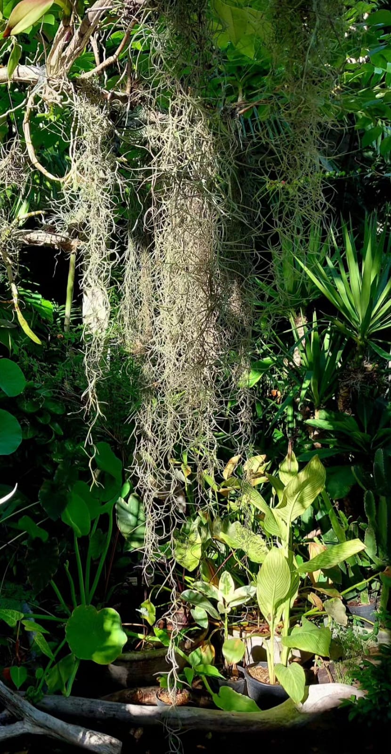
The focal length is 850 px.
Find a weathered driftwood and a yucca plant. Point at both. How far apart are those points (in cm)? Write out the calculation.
Weathered driftwood: at (201, 715), depth ~ 268.5 cm
Yucca plant: at (318, 361), depth ~ 333.8 cm
Offset across the image ~ 122.4 cm
Depth offset = 333.8 - 268.5 = 65.3 cm
Total distance = sqrt(offset across the image**2 + depth offset**2) = sqrt(122.4**2 + 65.3**2) = 138.7 cm
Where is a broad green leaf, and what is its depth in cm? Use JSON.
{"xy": [272, 584], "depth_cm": 276.7}
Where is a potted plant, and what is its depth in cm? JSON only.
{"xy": [289, 580], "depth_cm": 274.6}
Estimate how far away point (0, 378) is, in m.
2.697
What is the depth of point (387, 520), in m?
3.038
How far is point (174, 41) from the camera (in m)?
1.804
